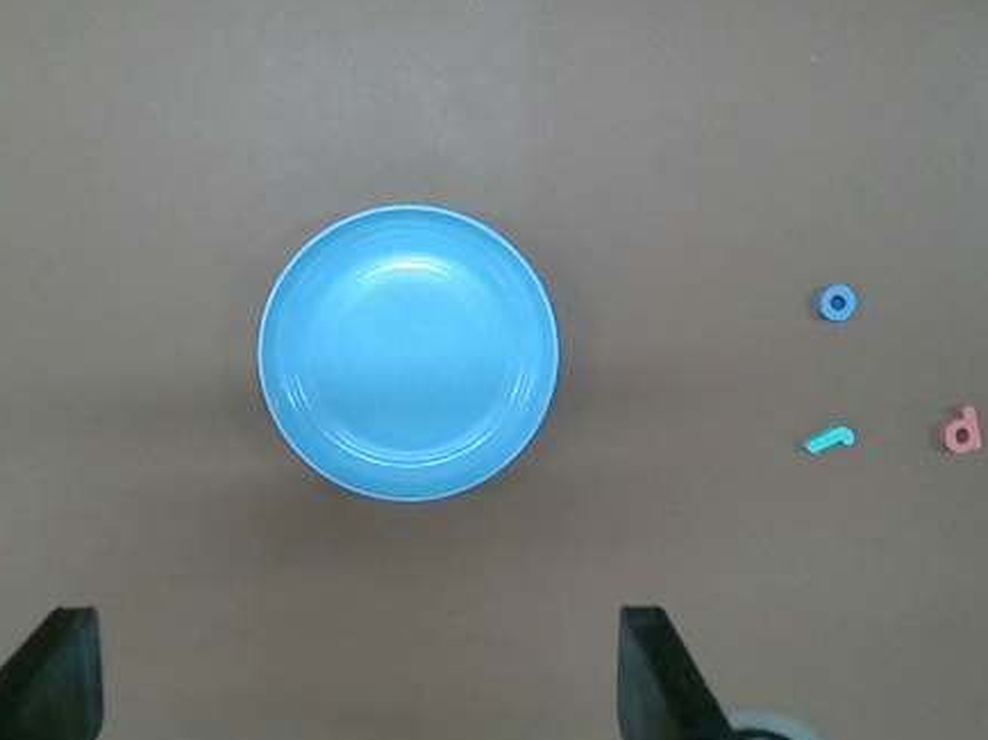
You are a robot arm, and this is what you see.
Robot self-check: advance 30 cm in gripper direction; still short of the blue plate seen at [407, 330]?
Yes
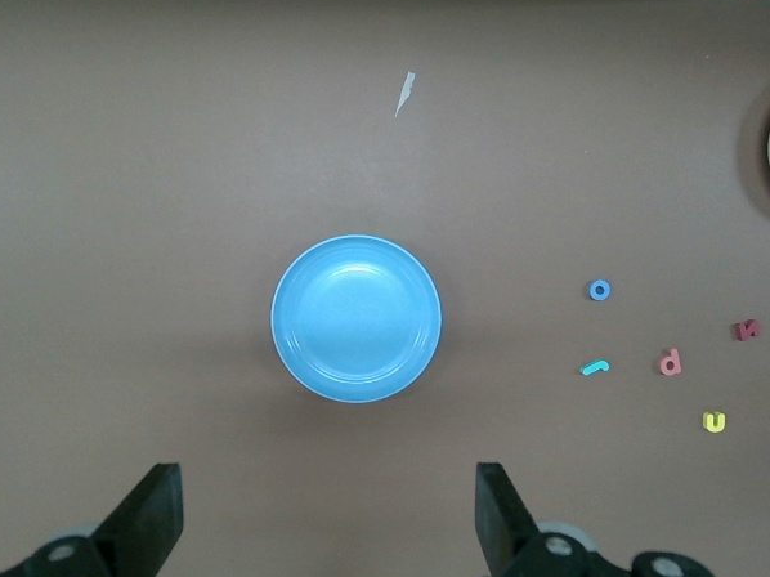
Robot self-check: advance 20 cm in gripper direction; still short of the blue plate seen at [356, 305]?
Yes
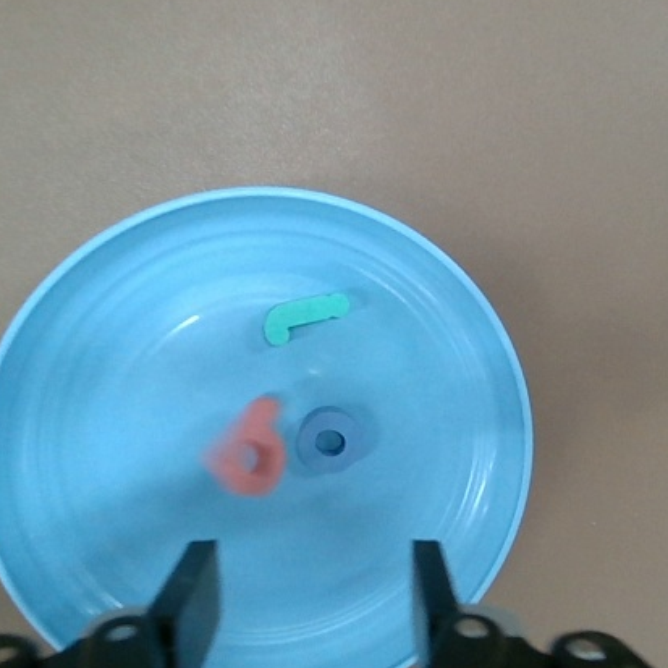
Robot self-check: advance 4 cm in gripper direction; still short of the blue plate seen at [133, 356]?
Yes
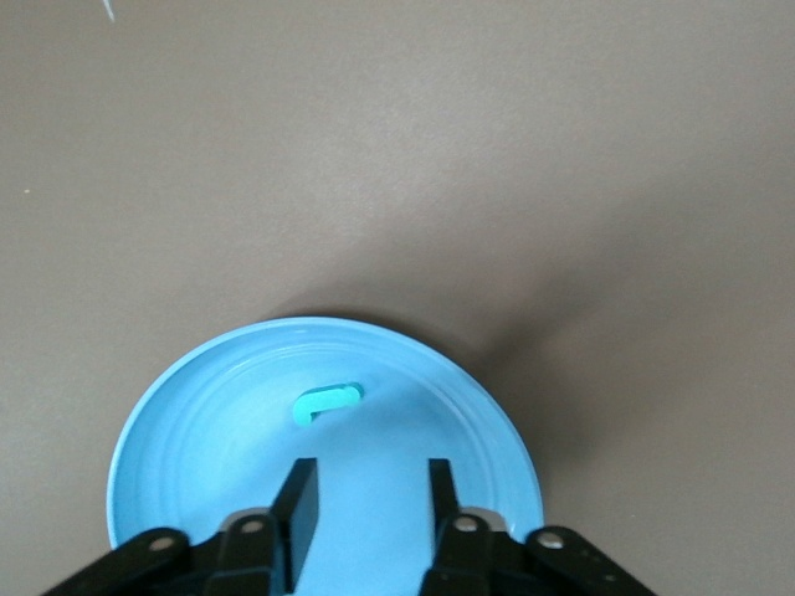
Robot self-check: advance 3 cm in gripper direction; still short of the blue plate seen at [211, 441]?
Yes
